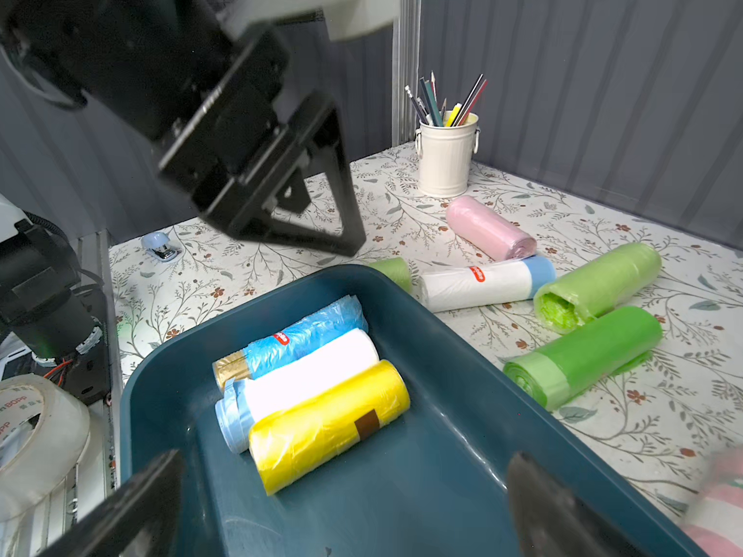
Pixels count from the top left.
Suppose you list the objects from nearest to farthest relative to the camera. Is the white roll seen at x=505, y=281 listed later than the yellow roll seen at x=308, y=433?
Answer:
yes
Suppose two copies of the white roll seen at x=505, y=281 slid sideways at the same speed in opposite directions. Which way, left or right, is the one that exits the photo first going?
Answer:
right
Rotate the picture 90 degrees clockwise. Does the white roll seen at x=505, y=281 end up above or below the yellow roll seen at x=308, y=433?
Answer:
below
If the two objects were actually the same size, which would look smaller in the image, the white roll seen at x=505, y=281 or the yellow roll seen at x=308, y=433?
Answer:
the white roll
